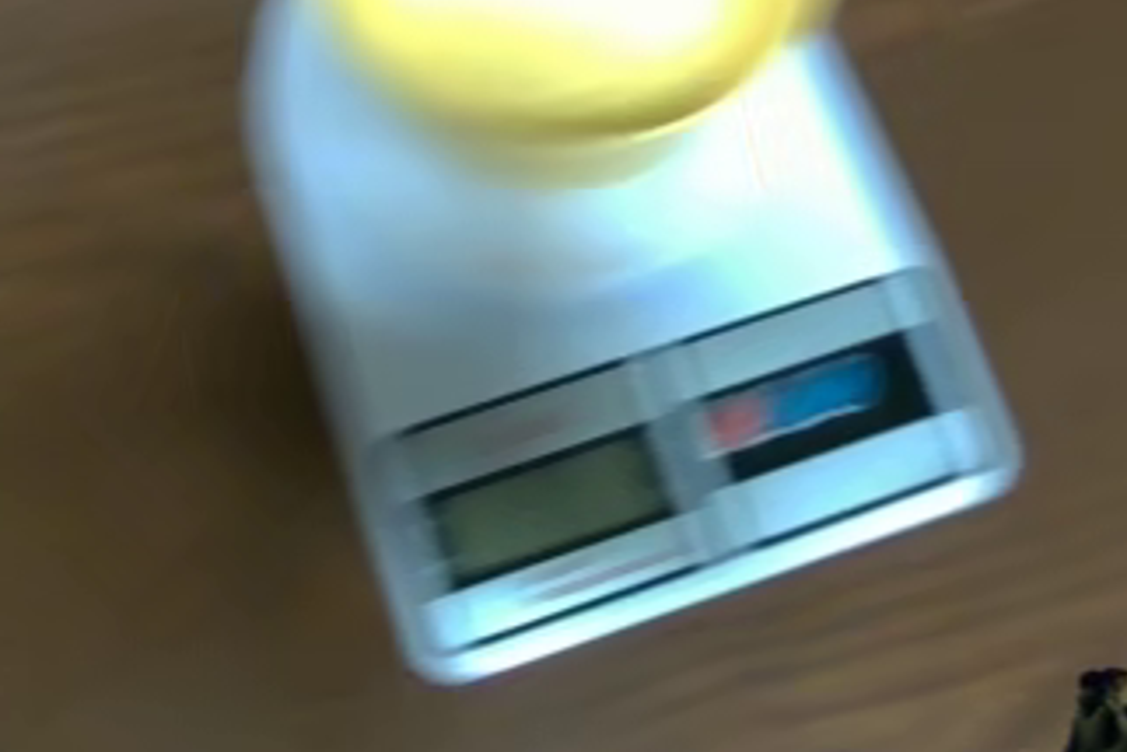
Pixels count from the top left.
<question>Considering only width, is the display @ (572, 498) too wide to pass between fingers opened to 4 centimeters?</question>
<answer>No</answer>
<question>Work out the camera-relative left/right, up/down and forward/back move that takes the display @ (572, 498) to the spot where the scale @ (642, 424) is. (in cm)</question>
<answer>1.8 centimeters right, 1.8 centimeters up and 0.5 centimeters forward</answer>
